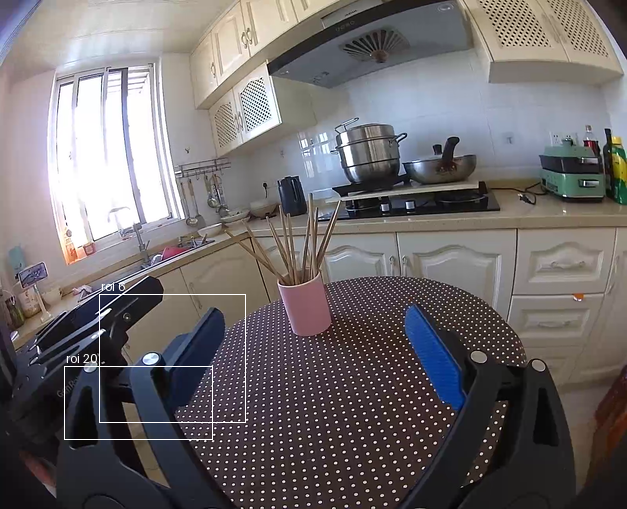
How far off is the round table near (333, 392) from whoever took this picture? 0.289 m
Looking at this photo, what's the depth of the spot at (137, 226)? 1.162 m
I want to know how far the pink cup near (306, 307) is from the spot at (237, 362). 0.167 m
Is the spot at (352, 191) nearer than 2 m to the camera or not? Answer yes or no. yes
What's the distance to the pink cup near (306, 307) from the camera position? 0.420 m
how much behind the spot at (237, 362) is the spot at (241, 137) 1.087 m
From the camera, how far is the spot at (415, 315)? 0.100 m
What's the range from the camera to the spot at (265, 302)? 1.370 m
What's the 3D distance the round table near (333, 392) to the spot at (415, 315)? 0.259 m
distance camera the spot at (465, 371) 0.062 m
